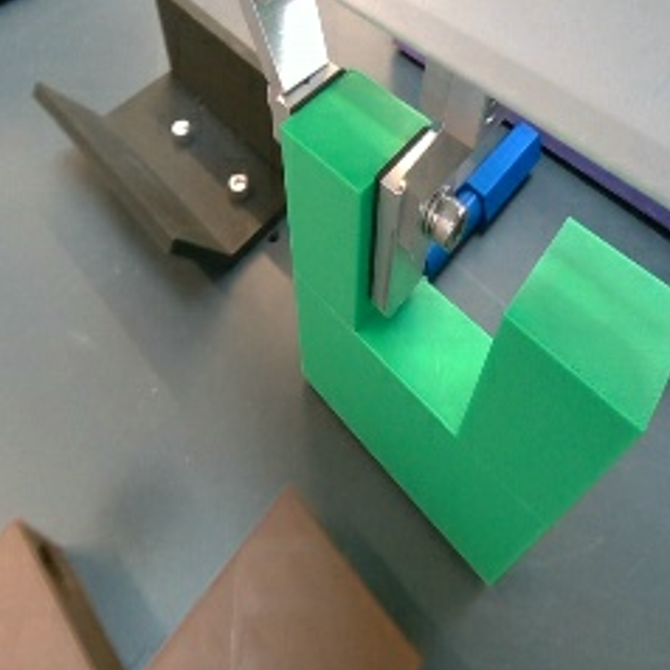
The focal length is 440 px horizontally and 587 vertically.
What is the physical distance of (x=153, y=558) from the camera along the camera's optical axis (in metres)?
0.170

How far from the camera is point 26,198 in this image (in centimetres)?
24.5

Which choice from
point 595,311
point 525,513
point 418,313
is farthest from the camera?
point 418,313

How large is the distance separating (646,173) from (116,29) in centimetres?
35.6

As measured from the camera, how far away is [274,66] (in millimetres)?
126

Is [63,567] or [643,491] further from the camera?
[643,491]

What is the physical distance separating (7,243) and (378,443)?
212 millimetres

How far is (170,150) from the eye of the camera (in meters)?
0.255

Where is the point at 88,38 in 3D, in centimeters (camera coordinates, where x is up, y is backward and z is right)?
(15.9, -30.9, -17.6)

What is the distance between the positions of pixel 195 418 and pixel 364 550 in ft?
0.278

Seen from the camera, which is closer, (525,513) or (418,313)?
(525,513)

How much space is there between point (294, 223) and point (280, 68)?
3.7cm

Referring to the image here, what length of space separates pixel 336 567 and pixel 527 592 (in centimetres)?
8.1

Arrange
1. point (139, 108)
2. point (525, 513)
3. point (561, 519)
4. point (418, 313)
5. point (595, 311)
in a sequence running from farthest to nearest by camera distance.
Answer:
1. point (139, 108)
2. point (561, 519)
3. point (418, 313)
4. point (525, 513)
5. point (595, 311)

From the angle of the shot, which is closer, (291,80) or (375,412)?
(291,80)

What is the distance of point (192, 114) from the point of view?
26.9 cm

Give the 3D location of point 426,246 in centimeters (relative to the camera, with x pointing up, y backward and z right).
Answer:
(2.1, -13.7, 2.8)

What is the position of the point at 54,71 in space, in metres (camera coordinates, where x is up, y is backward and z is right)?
(0.134, -0.293, -0.189)

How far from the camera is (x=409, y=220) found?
11.7cm

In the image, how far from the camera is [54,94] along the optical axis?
0.232 m

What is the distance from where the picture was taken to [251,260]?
0.231m

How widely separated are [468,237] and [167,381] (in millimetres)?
166

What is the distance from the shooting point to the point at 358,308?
0.485 feet
